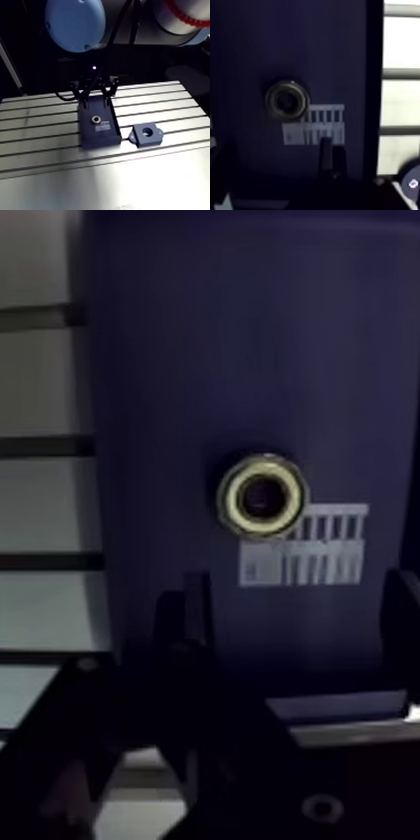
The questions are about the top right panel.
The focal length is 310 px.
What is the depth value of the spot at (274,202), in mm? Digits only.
258
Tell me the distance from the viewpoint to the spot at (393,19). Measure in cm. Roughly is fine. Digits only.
22
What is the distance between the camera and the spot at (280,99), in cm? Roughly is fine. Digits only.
24
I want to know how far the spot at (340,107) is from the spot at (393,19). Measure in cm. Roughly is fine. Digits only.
8
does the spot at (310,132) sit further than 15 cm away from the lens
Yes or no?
yes
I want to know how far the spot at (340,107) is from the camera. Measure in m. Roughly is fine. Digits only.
0.24
